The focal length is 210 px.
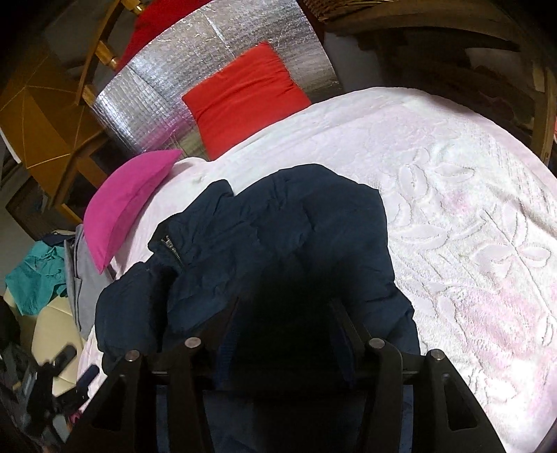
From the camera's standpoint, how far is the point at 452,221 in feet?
0.551

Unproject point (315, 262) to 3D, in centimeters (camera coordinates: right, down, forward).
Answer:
(2.7, 1.5, 17.2)

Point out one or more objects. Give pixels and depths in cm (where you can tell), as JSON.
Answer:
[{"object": "embossed bedspread", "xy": [470, 227]}, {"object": "jacket", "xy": [279, 223], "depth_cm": 22.5}]

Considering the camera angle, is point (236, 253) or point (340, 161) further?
point (340, 161)

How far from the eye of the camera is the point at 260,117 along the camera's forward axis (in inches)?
23.01

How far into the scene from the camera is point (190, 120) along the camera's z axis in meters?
0.765

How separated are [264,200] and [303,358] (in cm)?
19.0

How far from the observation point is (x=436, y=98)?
0.953 feet

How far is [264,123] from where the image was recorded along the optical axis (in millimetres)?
581

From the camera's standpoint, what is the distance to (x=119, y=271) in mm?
549

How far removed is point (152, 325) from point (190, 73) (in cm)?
90.7

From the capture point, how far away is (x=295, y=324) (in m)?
0.150

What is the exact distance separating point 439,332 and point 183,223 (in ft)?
1.146

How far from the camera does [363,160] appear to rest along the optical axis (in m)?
0.279

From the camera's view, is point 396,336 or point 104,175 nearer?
point 396,336

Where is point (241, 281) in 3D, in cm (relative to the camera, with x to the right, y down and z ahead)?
(-3.9, 3.6, 20.2)

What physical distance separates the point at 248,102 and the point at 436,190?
0.642m

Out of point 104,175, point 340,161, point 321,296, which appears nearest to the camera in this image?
point 321,296
